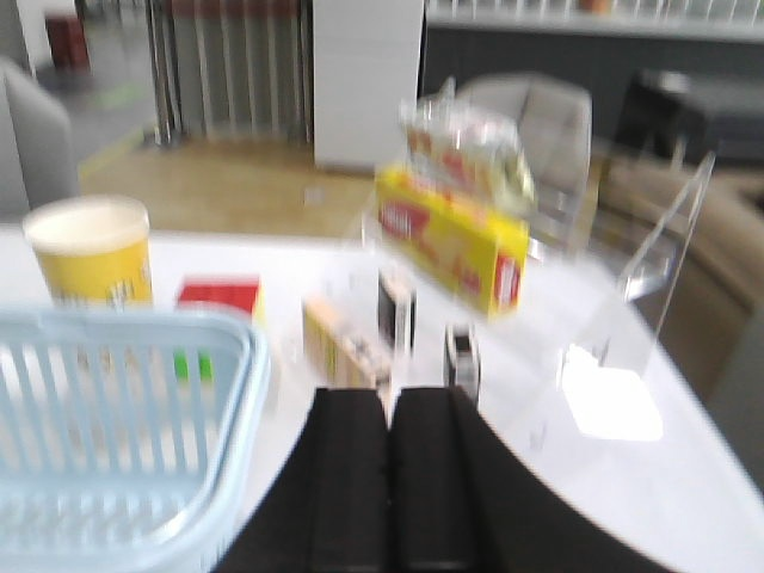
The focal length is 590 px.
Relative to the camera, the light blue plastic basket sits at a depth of 50.7 cm.
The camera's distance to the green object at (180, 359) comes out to 47.7 cm.
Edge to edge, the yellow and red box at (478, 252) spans 8.3 cm.
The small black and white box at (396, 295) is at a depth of 56.6 cm.
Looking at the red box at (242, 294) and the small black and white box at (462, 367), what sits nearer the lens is the small black and white box.
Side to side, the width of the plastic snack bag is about 8.3 cm.
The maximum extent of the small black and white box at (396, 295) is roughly 8.1 cm.
